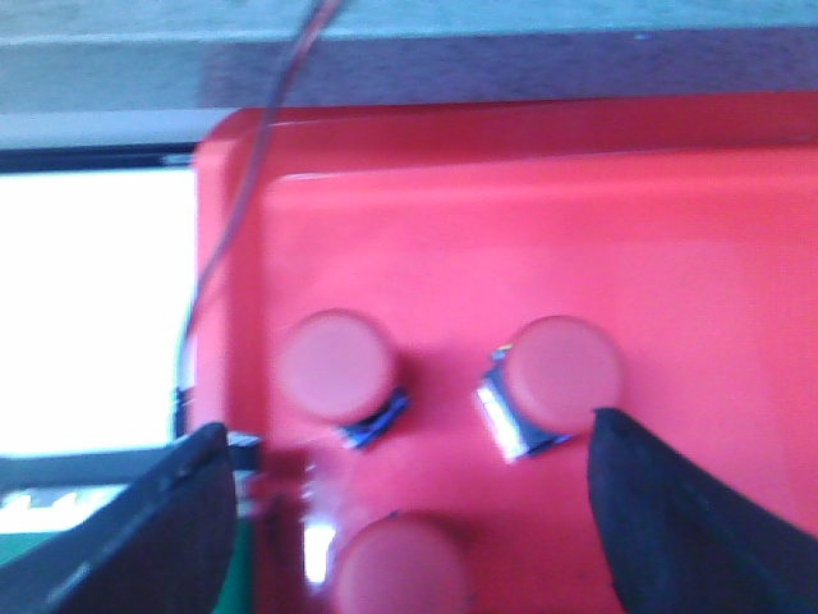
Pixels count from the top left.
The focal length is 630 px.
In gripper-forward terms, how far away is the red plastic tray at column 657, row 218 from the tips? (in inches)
7.8 inches
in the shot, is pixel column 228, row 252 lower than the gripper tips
No
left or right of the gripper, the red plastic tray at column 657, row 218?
Right
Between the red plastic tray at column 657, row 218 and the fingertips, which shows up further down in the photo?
The fingertips
